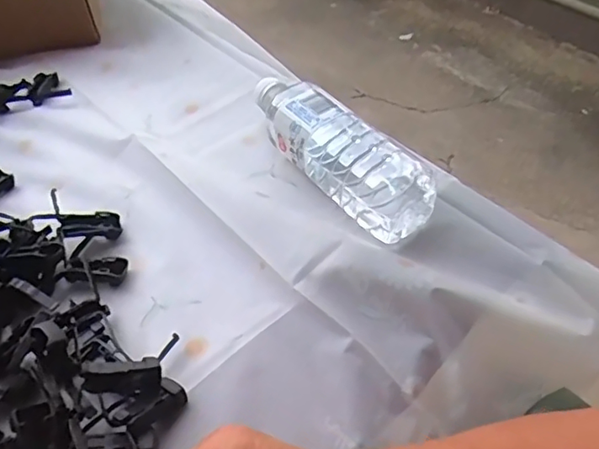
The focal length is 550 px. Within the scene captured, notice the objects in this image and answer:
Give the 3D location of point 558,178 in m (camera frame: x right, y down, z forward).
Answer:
(0.600, -0.106, 1.251)

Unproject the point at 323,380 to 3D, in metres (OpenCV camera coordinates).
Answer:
(0.016, 0.103, 0.363)

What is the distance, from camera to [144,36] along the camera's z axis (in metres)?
0.683

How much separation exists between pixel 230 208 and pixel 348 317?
5.47 inches

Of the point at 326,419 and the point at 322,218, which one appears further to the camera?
the point at 322,218

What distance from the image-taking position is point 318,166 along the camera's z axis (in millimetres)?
455

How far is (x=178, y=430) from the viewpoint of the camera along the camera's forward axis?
35.0cm

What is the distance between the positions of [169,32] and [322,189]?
1.159ft

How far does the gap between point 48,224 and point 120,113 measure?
0.538ft

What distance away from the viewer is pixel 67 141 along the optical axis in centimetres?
54.0

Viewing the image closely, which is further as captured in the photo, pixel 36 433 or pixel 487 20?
pixel 487 20

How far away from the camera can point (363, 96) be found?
1.500 metres

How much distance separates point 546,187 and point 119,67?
3.162 ft

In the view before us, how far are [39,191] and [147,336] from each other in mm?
204

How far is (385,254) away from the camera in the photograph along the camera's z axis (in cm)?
41.1

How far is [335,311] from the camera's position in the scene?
1.267ft

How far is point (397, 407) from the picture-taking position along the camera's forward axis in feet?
1.151

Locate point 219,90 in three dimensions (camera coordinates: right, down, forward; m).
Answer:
(-0.084, -0.142, 0.583)

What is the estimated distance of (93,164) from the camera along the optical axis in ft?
1.709

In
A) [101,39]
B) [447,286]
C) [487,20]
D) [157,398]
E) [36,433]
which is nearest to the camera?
[36,433]

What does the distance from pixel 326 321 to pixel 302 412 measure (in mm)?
63

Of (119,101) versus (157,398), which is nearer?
(157,398)

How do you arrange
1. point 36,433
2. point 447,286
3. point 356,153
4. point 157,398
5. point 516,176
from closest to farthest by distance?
point 36,433 < point 157,398 < point 447,286 < point 356,153 < point 516,176
